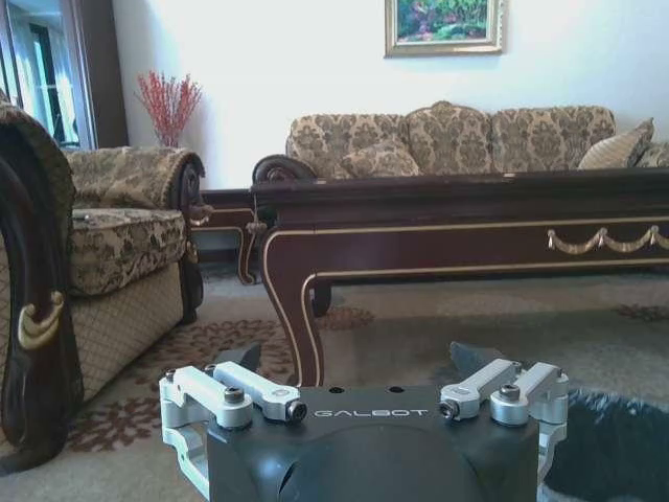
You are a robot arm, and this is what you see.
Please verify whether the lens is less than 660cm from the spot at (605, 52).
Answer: Yes.
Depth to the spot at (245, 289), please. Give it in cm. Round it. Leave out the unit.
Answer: 210
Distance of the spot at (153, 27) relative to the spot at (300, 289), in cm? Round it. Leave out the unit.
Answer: 270
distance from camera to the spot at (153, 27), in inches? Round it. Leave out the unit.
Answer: 108
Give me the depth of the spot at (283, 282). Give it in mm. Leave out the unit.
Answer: 889
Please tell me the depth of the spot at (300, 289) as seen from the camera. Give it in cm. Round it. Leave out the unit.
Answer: 89
